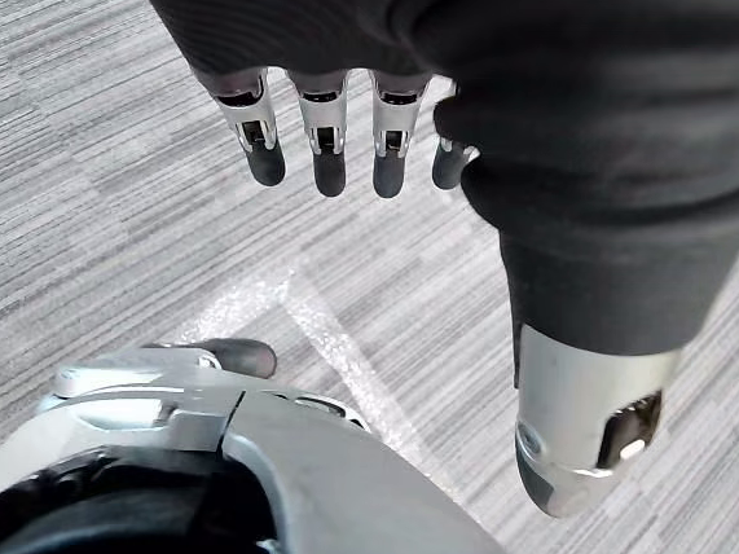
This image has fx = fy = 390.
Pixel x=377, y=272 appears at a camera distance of 58 cm.
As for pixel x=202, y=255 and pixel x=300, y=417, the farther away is pixel x=202, y=255.
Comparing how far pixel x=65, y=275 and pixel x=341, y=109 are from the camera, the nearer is pixel x=341, y=109.
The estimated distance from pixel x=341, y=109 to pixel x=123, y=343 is 49 cm.
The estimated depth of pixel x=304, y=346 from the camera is 56 cm.
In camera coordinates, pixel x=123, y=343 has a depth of 51 cm.
